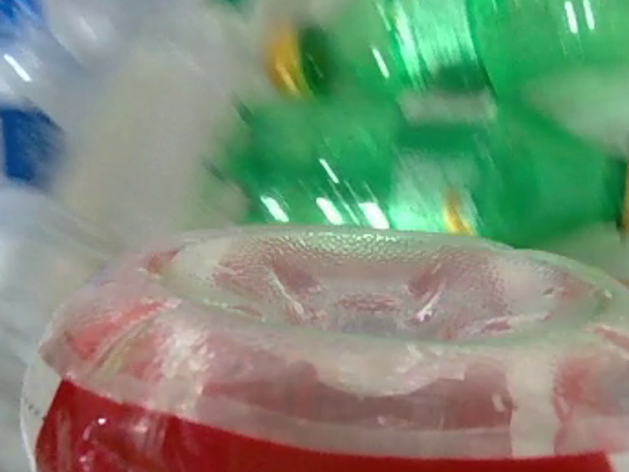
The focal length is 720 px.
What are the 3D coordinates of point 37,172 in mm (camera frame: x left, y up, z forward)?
(124, 28, 329)

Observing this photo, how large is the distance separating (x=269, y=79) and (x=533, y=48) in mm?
110

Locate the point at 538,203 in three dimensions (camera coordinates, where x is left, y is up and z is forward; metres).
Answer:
(-0.073, 0.010, 0.234)

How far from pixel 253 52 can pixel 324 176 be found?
7.6cm

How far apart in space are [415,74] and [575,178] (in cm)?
6.8

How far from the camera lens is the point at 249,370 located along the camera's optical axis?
0.182ft

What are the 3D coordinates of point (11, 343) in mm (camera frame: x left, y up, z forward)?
(154, -55, 369)

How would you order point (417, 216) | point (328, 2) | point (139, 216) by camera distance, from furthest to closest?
point (328, 2) > point (139, 216) > point (417, 216)

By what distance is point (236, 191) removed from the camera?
0.285 metres

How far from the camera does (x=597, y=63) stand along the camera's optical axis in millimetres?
245

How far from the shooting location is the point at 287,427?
0.051 m

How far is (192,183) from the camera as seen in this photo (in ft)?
0.956

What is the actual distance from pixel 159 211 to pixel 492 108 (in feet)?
0.448

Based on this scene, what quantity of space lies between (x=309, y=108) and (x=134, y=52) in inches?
3.55

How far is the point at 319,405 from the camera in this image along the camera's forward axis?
52mm

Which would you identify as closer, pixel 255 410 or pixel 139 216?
pixel 255 410

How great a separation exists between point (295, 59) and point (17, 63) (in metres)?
0.189

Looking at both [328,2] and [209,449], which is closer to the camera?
[209,449]

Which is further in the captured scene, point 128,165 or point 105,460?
point 128,165

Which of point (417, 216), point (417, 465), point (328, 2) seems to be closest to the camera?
point (417, 465)

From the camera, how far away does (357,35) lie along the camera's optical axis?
0.901 ft

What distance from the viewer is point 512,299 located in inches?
4.09

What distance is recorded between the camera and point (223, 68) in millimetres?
297
